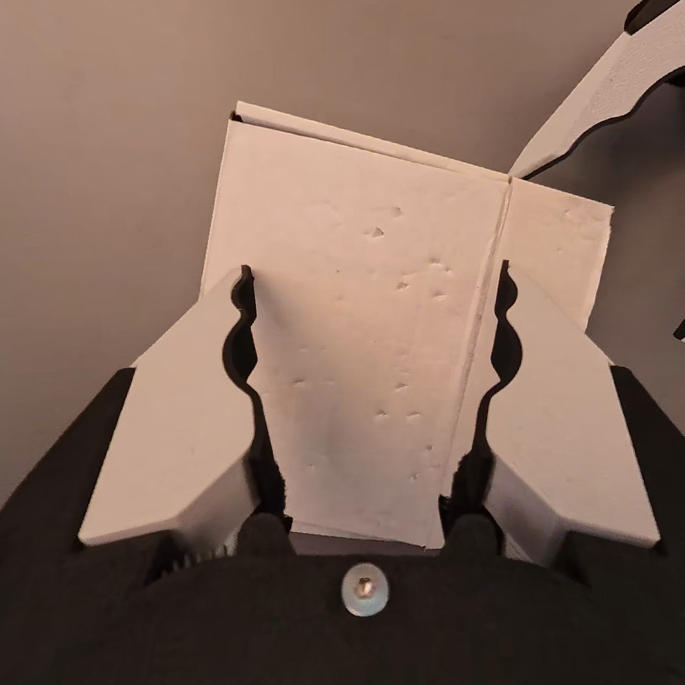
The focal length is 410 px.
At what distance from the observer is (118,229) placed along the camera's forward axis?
0.201 metres

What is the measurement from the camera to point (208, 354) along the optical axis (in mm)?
96

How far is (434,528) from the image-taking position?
17.4 cm

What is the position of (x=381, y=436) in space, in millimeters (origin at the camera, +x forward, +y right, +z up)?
(165, 16, -35)

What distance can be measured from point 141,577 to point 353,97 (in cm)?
20.1

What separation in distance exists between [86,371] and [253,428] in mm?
174

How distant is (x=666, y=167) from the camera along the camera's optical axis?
200 mm

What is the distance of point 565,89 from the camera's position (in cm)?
19.1

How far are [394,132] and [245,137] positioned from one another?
84 millimetres

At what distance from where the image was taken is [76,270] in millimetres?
205

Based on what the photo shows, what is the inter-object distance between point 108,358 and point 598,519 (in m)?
0.216

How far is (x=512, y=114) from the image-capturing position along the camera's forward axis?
0.193 meters

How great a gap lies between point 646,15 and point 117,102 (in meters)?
0.215

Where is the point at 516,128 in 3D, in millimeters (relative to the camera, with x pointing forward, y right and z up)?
(195, 89, 110)

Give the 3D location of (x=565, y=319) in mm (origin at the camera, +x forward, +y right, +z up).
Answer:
(98, 55, 6)

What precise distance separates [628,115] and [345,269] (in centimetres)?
11.7

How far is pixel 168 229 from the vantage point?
202mm

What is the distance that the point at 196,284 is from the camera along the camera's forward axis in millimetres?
208
